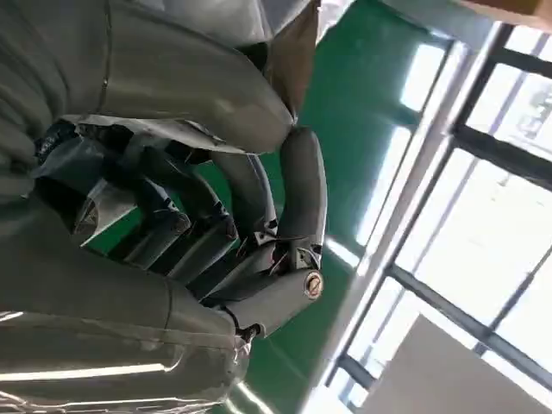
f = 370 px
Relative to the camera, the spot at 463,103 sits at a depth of 2.83m.
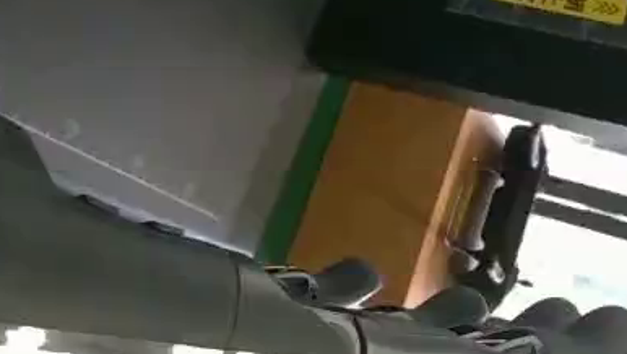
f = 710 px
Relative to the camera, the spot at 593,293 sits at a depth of 3.02m.
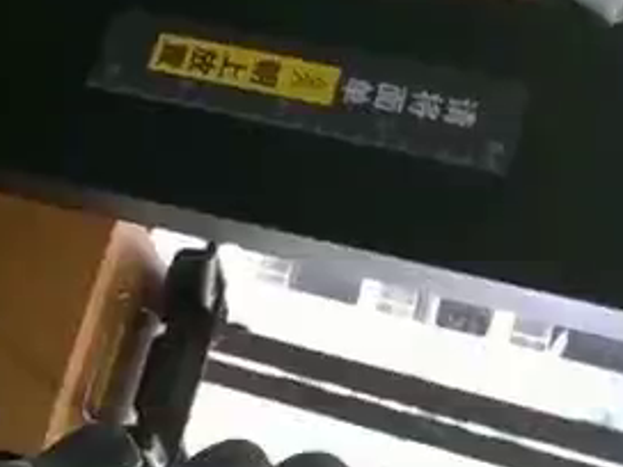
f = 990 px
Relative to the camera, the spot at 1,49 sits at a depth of 0.51m.
